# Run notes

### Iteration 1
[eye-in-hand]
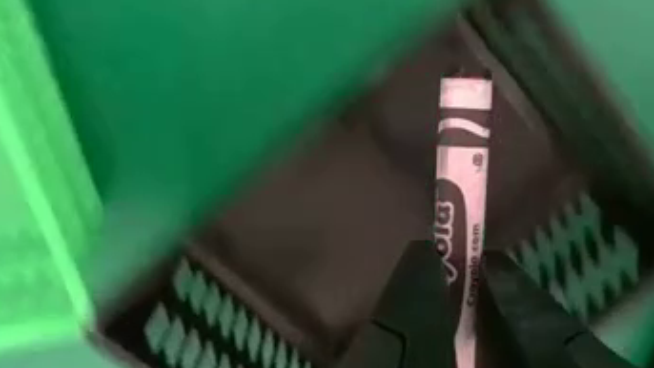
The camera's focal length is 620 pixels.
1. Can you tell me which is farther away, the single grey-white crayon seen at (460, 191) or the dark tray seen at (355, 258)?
For the single grey-white crayon seen at (460, 191) versus the dark tray seen at (355, 258), the deeper object is the dark tray.

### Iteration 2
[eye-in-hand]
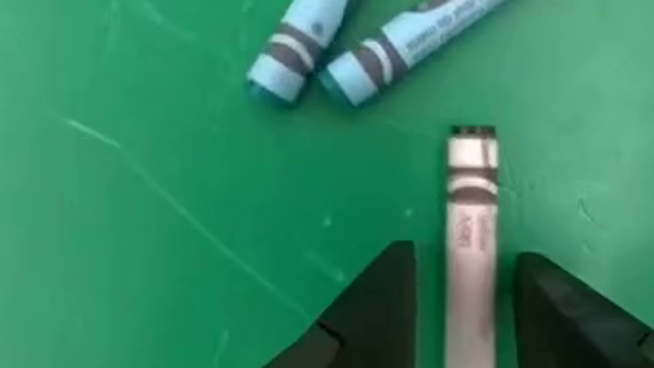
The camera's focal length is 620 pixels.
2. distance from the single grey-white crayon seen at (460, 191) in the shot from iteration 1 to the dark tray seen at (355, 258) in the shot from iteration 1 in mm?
As the crow flies, the single grey-white crayon seen at (460, 191) in the shot from iteration 1 to the dark tray seen at (355, 258) in the shot from iteration 1 is 140 mm.
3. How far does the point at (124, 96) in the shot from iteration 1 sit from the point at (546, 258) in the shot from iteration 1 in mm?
The distance of the point at (546, 258) in the shot from iteration 1 from the point at (124, 96) in the shot from iteration 1 is about 158 mm.
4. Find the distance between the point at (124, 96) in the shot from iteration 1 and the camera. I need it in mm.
The estimated depth of the point at (124, 96) in the shot from iteration 1 from the camera is 218 mm.
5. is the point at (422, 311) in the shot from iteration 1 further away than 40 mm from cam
Yes.
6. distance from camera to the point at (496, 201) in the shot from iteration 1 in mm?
Looking through the camera, the point at (496, 201) in the shot from iteration 1 is about 227 mm away.
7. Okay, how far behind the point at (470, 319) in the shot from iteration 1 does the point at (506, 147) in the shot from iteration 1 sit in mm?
The difference in camera distance, the point at (506, 147) in the shot from iteration 1 minus the point at (470, 319) in the shot from iteration 1, is 131 mm.
